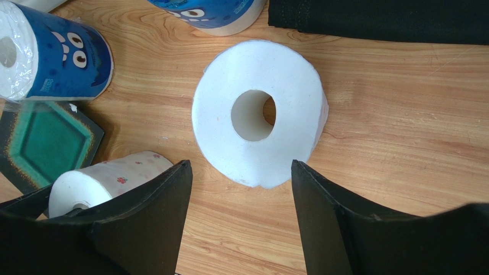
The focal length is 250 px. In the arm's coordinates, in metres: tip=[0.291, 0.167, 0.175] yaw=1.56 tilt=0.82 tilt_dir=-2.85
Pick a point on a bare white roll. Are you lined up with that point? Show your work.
Bare white roll: pixel (258, 71)
Where the gripper would land if lowered vertically: (259, 152)
Gap right in the image ≈ 0.000 m
Gap up in the image ≈ 0.062 m
Image right, in the arm's axes = (cos(yaw), sin(yaw)) = (cos(1.56), sin(1.56)) = (0.011, 1.000)
Image up, in the arm's axes = (-sin(yaw), cos(yaw)) = (-1.000, 0.011)
Move = gap right × image right + gap up × image up = 0.000 × (0.011, 1.000) + 0.062 × (-1.000, 0.011) = (-0.062, 0.001) m
Target = tip + move = (0.291, 0.167) + (-0.062, 0.001) = (0.229, 0.168) m
Distance to move = √((-0.062)² + 0.001²) = 0.062 m
Lined up (within 0.02 m)? 0.062 ≥ 0.02, so no
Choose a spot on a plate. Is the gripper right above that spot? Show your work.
Plate: pixel (50, 136)
Where the gripper would land if lowered vertically: (259, 152)
Gap right in the image ≈ -0.395 m
Gap up in the image ≈ -0.006 m (as if seen from straight overhead; perspective puts the point's pixel above the landing spot)
Image right, in the arm's axes = (cos(yaw), sin(yaw)) = (cos(1.56), sin(1.56)) = (0.011, 1.000)
Image up, in the arm's axes = (-sin(yaw), cos(yaw)) = (-1.000, 0.011)
Move = gap right × image right + gap up × image up = -0.395 × (0.011, 1.000) + (-0.006) × (-1.000, 0.011) = (0.002, -0.395) m
Target = tip + move = (0.291, 0.167) + (0.002, -0.395) = (0.293, -0.228) m
Distance to move = √(0.002² + (-0.395)²) = 0.395 m
Lined up (within 0.02 m)? 0.395 ≥ 0.02, so no
